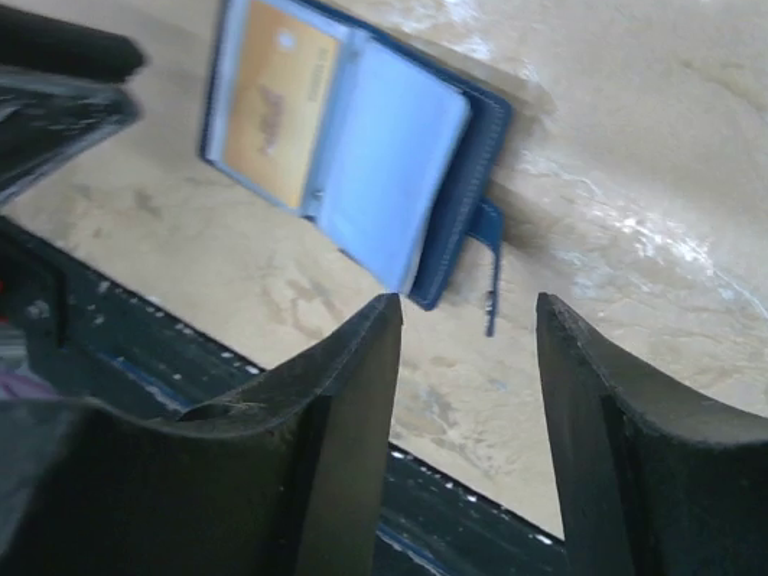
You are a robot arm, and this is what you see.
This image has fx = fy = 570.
If the next step is grabbing the gold card located at <288, 62>, which way, right or left in the camera image, should the gripper head? left
From the camera's view, to which side is the gripper displaced from the wallet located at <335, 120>, right or left? right
